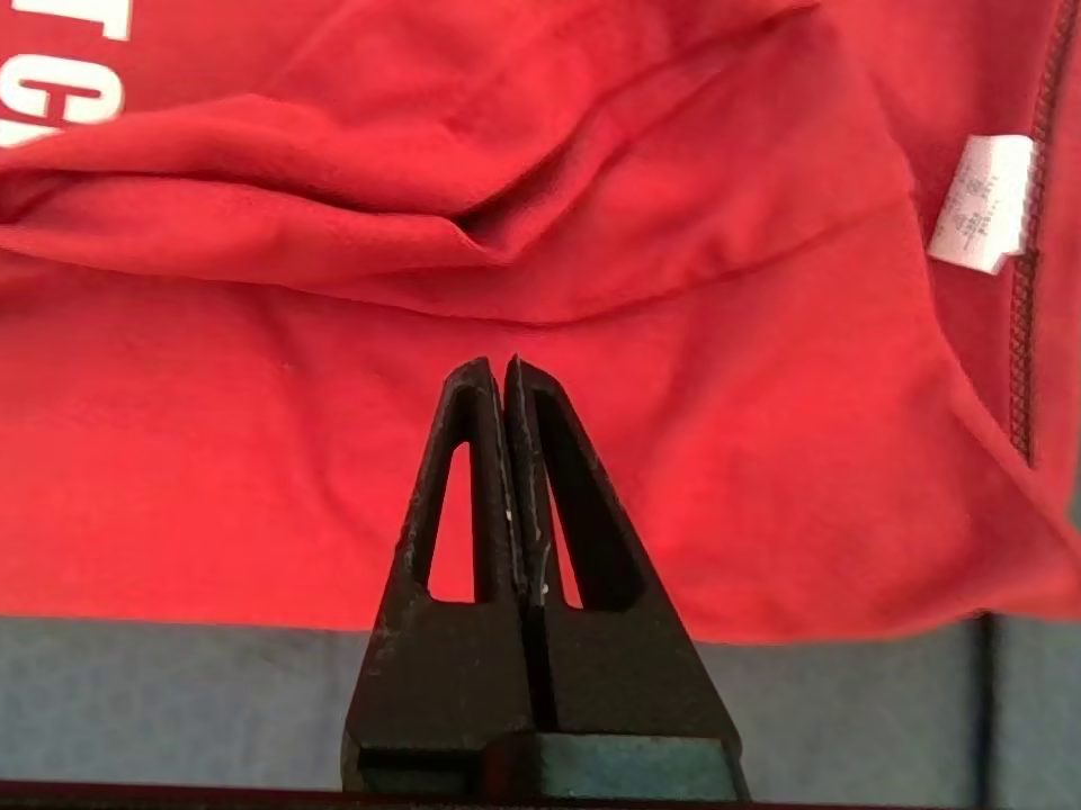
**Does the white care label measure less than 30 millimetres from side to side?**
yes

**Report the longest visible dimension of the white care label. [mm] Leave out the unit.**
29

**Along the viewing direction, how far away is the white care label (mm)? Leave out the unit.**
155

